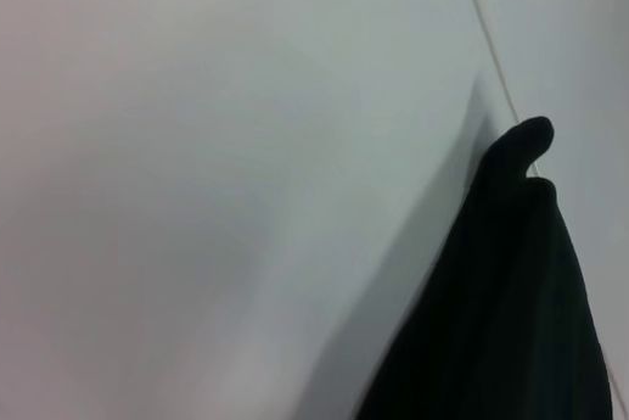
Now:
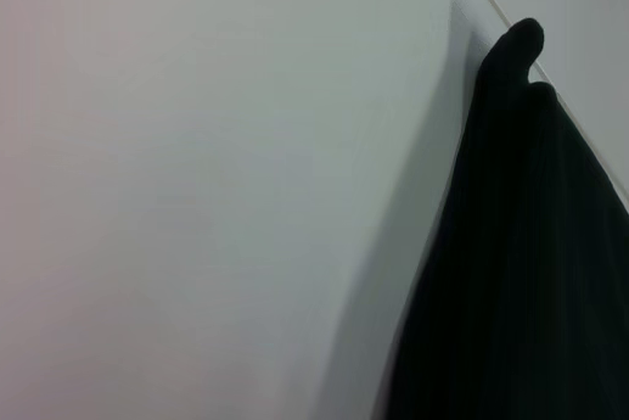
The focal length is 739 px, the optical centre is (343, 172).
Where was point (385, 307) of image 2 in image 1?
[357, 359]
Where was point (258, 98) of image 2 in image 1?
[290, 122]
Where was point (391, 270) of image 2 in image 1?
[370, 324]
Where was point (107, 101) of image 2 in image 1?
[158, 83]
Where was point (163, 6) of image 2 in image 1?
[227, 11]
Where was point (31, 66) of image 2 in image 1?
[99, 29]
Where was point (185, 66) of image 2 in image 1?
[234, 72]
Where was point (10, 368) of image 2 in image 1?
[6, 317]
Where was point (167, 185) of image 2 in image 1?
[191, 180]
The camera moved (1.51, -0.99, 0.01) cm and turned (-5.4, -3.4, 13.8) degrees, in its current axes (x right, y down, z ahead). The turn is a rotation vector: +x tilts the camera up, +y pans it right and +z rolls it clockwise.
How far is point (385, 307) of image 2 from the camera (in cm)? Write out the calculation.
In image 1: (357, 359)
Lens distortion: small
Corrected for the turn = (357, 359) rotated by (5.4, 3.4, -13.8) degrees = (435, 274)
Shift in x = 435 - 385 = 50 px
Pixels from centre = 435 - 343 = 92 px
Depth = (focal length * move right - pixels from centre * move ahead) / shift = (739 * 1.51 - 92 * 0.01) / 50 = (1115.89 - 0.92) / 50 = 1114.97 / 50 = 22.3 cm
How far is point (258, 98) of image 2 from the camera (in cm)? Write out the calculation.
In image 1: (290, 122)
Lens distortion: small
Corrected for the turn = (290, 122) rotated by (5.4, 3.4, -13.8) degrees = (314, 61)
Shift in x = 314 - 258 = 56 px
Pixels from centre = 314 - 343 = -29 px
Depth = (focal length * move right - pixels from centre * move ahead) / shift = (739 * 1.51 - (-29) * 0.01) / 56 = (1115.89 - (-0.29)) / 56 = 1116.18 / 56 = 19.9 cm
